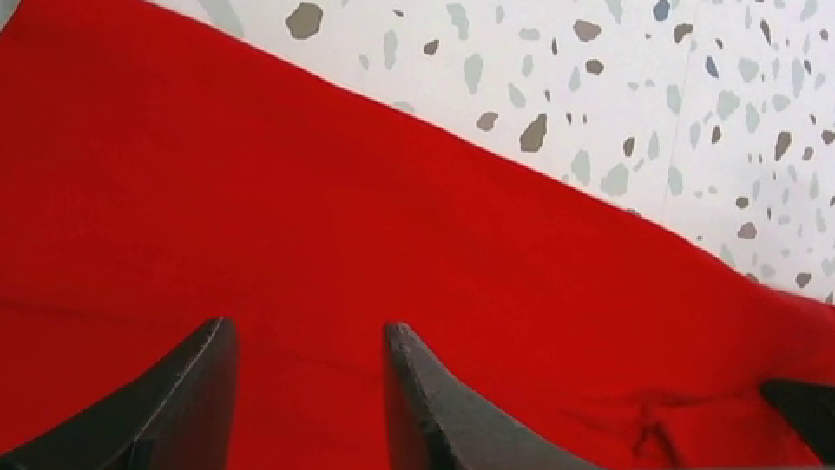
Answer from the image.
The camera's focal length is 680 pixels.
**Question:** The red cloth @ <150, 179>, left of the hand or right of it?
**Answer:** Left

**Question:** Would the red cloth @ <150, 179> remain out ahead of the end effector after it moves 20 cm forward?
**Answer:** No

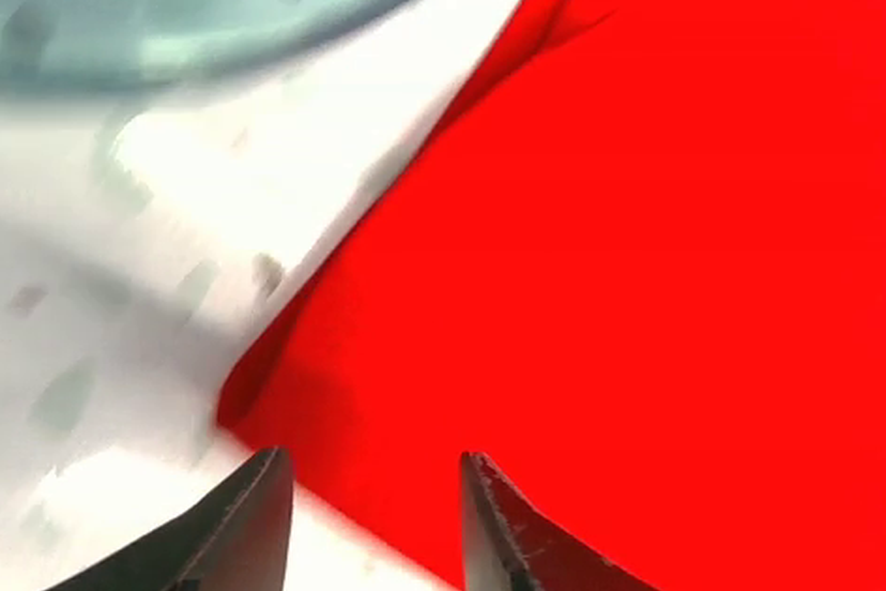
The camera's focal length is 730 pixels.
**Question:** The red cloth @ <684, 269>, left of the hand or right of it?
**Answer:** Right

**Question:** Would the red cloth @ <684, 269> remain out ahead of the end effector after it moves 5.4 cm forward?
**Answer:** Yes

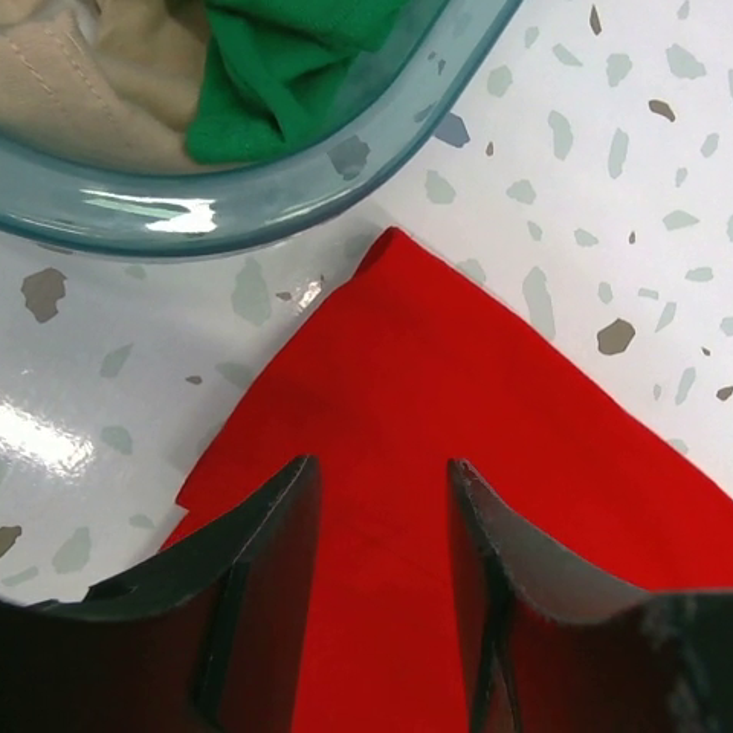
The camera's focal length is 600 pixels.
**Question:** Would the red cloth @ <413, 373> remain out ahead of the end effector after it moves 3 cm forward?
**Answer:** Yes

